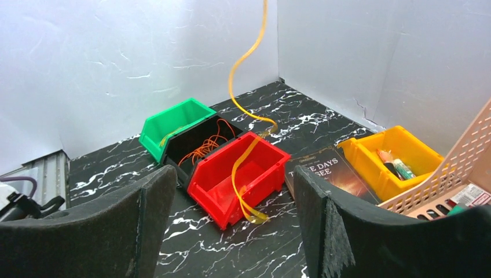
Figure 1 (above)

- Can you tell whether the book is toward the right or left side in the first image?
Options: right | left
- right
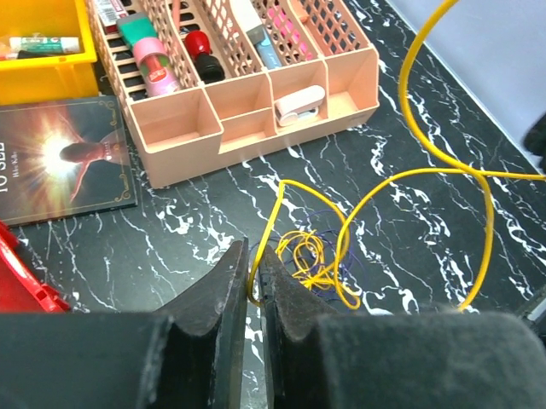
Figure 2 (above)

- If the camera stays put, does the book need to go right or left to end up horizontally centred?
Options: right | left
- right
